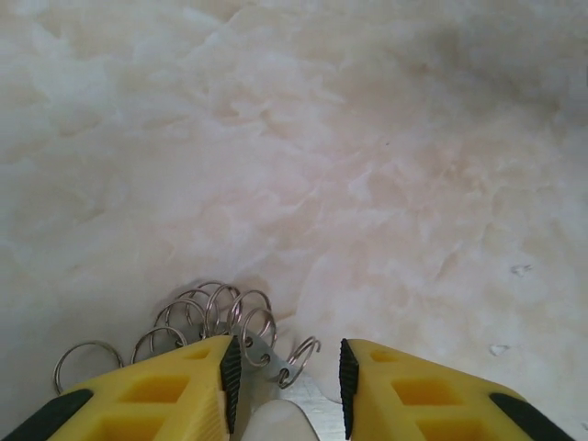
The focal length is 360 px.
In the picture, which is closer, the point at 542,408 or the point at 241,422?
the point at 241,422

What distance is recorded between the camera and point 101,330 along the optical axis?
138 millimetres

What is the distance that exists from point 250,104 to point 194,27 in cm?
6.5

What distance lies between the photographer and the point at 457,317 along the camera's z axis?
0.591 feet

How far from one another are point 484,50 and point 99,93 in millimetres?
289

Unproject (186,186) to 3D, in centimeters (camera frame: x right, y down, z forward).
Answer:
(-4.8, -1.8, 17.3)

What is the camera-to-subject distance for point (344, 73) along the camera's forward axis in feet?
0.774

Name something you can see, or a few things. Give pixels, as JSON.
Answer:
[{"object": "keyring", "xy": [231, 317]}]

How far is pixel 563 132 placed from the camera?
0.888 ft

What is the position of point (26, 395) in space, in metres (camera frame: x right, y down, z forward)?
(-0.091, 0.060, 0.124)

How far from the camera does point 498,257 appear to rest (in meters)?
0.203

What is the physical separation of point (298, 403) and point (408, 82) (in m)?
0.215

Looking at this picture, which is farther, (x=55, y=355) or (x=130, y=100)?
(x=130, y=100)

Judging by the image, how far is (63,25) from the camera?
195 mm

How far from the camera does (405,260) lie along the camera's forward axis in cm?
18.6

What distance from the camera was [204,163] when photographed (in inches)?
7.11

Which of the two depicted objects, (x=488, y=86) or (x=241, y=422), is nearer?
(x=241, y=422)

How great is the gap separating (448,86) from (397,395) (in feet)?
0.823
